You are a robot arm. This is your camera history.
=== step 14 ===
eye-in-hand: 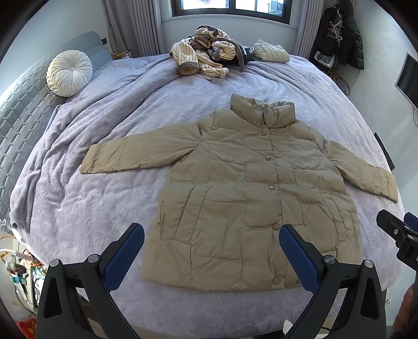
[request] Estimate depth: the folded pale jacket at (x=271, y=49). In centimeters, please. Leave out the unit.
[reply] 81.2
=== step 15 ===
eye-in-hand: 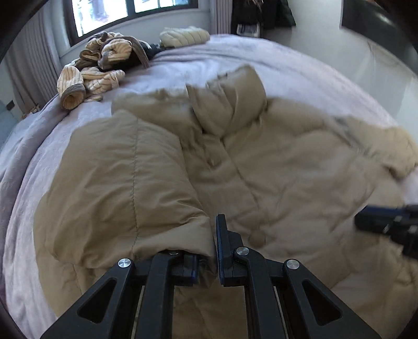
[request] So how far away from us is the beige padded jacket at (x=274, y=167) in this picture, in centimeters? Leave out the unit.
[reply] 16.8
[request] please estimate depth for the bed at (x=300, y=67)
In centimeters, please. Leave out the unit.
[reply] 41.2
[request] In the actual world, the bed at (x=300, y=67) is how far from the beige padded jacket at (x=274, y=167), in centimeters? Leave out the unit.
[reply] 52.3
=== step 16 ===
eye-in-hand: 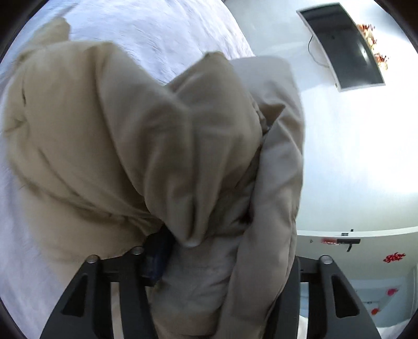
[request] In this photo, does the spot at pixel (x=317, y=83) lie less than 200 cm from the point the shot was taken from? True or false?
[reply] True.
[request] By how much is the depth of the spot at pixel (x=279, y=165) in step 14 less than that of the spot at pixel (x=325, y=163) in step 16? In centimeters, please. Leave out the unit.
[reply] 62.8
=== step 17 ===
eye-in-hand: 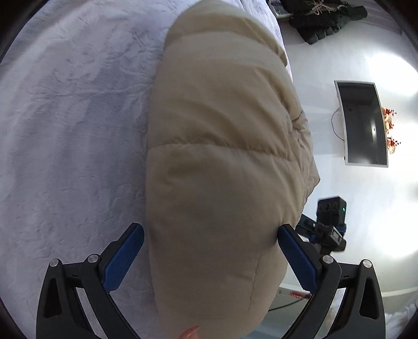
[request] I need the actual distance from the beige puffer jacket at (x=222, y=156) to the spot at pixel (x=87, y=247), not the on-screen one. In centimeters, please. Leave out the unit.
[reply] 15.2
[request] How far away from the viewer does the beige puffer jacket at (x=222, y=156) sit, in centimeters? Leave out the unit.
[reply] 10.0
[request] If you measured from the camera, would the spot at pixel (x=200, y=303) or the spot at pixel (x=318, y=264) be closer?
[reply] spot at pixel (x=318, y=264)
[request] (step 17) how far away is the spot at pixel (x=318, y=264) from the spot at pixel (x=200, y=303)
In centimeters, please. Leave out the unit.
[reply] 9.7
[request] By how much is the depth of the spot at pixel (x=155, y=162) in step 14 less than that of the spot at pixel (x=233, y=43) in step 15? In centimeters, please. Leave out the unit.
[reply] 20.7
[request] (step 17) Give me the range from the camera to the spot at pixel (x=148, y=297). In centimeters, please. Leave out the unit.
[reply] 14.3
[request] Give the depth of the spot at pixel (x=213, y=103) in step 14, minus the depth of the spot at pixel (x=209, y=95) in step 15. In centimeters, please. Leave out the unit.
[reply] 41.9
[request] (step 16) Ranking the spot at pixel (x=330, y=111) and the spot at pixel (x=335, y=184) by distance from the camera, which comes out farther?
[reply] spot at pixel (x=335, y=184)
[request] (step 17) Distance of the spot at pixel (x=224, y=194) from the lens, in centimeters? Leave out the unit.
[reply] 10.1
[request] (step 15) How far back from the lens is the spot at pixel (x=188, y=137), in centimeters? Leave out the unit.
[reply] 16.9
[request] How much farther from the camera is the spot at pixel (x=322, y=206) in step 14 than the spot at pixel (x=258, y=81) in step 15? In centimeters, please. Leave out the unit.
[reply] 14.1
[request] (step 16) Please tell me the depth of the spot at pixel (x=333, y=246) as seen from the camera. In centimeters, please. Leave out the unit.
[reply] 81.1
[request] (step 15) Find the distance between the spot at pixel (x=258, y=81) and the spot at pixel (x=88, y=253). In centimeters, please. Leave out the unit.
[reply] 26.1
